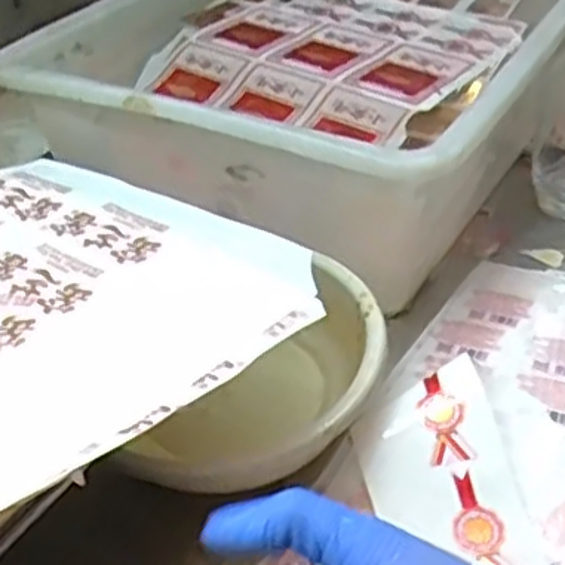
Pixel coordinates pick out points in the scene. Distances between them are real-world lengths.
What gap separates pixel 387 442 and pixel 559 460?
10.2 cm

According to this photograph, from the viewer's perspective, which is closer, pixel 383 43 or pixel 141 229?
pixel 141 229

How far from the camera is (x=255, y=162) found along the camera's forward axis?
586 mm

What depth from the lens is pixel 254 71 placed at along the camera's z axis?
0.727 metres

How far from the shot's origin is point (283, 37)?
774 millimetres

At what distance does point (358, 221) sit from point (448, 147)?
0.089 m

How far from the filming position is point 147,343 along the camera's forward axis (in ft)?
1.375

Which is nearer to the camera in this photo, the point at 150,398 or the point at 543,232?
the point at 150,398

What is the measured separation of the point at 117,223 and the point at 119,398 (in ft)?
0.507

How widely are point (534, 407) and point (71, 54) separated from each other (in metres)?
0.454

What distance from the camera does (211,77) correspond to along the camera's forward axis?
0.734 metres

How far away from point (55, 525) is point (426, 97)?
0.414m

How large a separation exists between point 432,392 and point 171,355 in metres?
0.174

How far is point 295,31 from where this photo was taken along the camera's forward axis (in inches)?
31.06

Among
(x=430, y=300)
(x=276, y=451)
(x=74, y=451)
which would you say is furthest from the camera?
(x=430, y=300)

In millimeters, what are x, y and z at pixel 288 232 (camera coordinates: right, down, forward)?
(4, -34, 611)

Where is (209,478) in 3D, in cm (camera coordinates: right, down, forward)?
(-3.9, 10.4, 46.2)

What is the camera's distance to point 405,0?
2.732 feet

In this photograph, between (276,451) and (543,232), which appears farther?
(543,232)

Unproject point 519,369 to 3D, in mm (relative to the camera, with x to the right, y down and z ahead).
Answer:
(154, 57, 567)

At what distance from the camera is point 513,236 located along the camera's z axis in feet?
2.398

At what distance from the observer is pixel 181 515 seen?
1.830ft

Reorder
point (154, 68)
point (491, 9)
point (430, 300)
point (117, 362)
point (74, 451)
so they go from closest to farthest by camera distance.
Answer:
point (74, 451) → point (117, 362) → point (430, 300) → point (154, 68) → point (491, 9)
